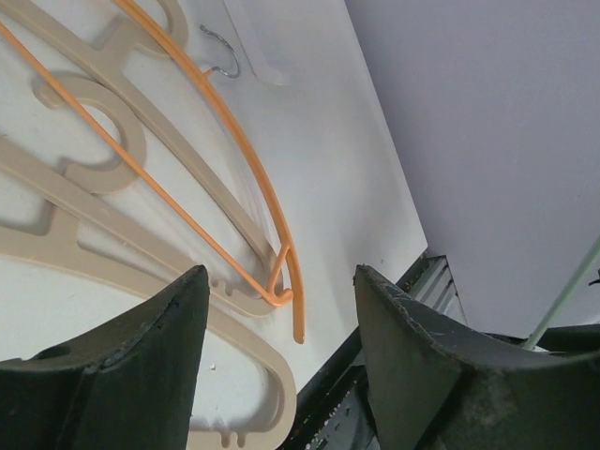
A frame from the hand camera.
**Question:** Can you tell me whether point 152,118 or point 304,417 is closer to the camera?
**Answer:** Point 152,118.

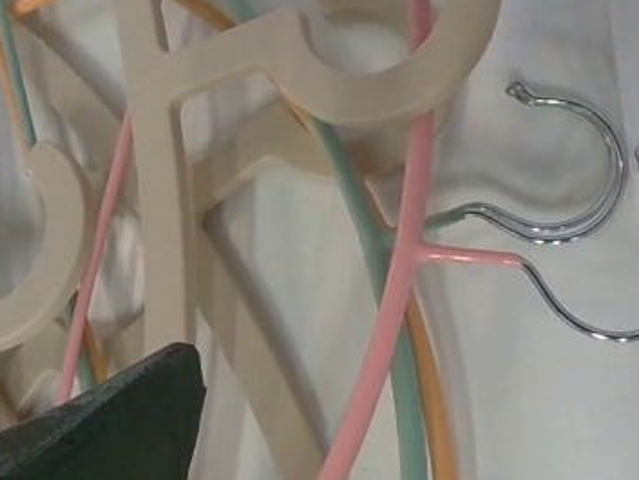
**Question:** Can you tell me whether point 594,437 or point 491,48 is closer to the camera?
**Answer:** Point 594,437.

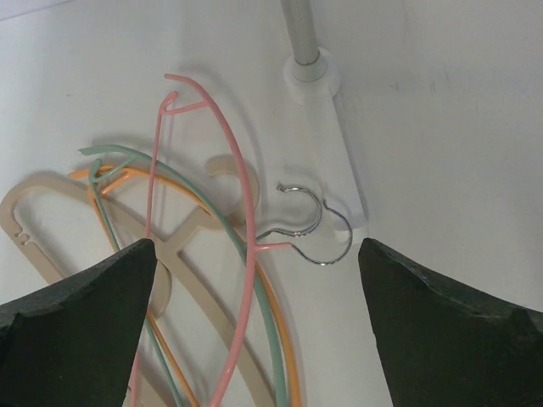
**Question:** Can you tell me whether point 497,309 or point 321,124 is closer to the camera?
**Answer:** Point 497,309.

